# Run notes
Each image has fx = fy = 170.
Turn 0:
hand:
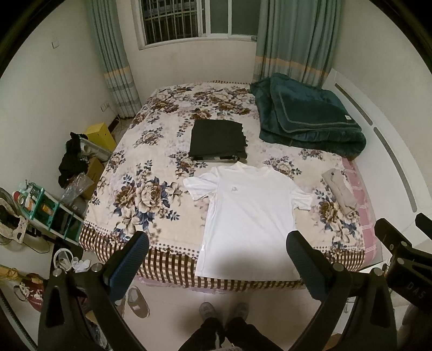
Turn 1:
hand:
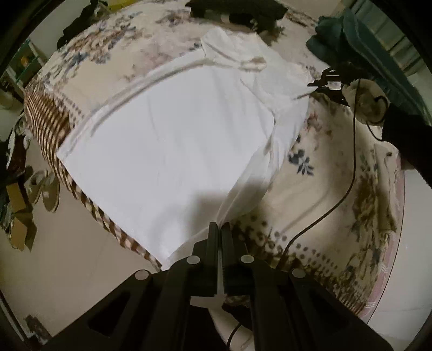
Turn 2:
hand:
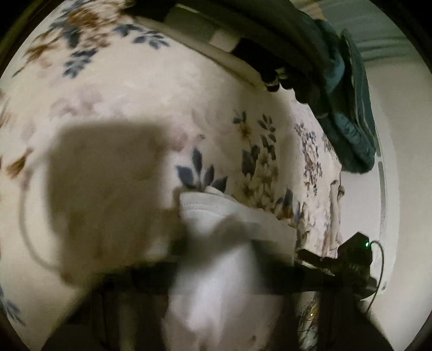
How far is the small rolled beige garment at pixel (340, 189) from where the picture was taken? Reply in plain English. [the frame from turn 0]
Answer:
Roughly 0.808 meters.
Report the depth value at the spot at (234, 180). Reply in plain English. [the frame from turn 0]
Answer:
0.868 meters from the camera.
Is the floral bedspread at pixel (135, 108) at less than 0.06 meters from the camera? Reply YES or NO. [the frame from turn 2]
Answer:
NO
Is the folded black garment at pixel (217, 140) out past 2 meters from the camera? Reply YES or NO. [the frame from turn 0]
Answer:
NO
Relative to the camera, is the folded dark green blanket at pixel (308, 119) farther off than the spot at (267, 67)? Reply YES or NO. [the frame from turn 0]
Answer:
NO
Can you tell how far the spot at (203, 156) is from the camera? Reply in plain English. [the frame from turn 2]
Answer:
Approximately 0.172 meters.
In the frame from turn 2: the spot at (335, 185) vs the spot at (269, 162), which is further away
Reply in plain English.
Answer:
The spot at (335, 185).
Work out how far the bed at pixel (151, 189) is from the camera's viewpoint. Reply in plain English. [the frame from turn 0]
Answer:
I'd say 0.840 meters.
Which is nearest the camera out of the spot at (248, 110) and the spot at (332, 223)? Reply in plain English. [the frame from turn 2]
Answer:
Pretty sure it's the spot at (248, 110).
